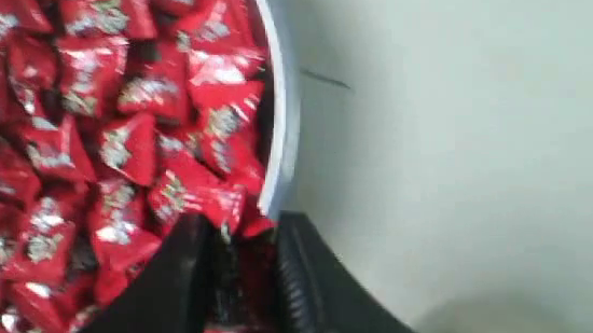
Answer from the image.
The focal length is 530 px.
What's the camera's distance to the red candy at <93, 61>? 21 centimeters.
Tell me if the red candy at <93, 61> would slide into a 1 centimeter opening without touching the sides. No.
